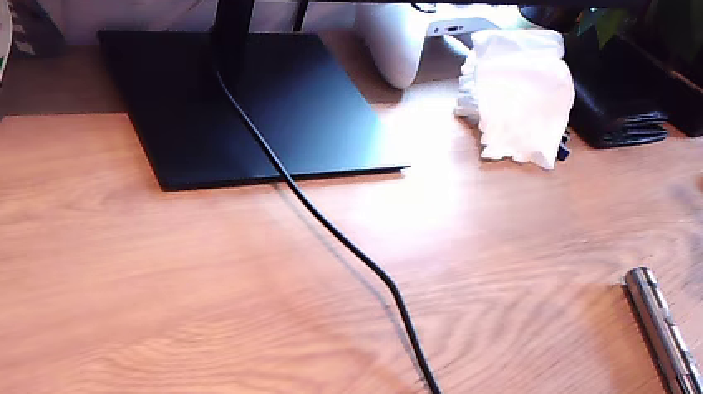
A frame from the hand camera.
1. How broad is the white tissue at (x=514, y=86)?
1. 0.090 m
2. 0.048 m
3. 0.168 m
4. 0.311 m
1
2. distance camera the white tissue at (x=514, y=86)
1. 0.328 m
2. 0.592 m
2
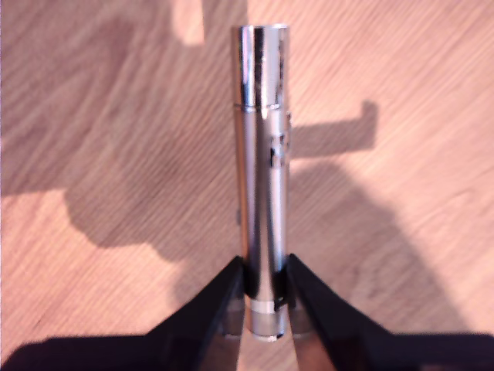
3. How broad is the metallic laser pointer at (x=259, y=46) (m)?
0.015 m
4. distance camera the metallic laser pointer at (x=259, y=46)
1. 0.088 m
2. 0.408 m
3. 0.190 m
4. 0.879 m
1
